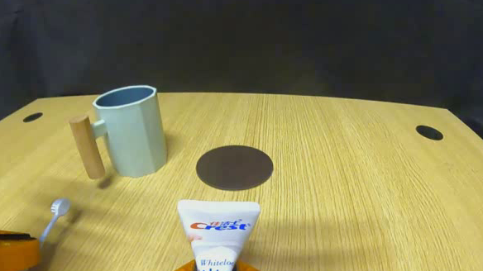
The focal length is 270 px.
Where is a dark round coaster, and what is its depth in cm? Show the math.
Pixel: (234, 168)
Edge pixels: (196, 168), (273, 168)
Apparent size = 273 − 196 = 77 px
Real size ≈ 8.6 cm
Distance from the camera = focal length × real size ÷ apparent size = 270 × 8.6 ÷ 77 = 30.2 cm
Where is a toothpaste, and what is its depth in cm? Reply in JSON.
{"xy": [218, 239], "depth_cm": 14.6}
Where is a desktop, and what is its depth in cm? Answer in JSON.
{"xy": [383, 243], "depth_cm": 18.1}
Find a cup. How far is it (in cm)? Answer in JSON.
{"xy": [131, 130], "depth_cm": 25.7}
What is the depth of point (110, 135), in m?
0.26
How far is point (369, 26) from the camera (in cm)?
34.8
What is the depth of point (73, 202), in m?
0.26
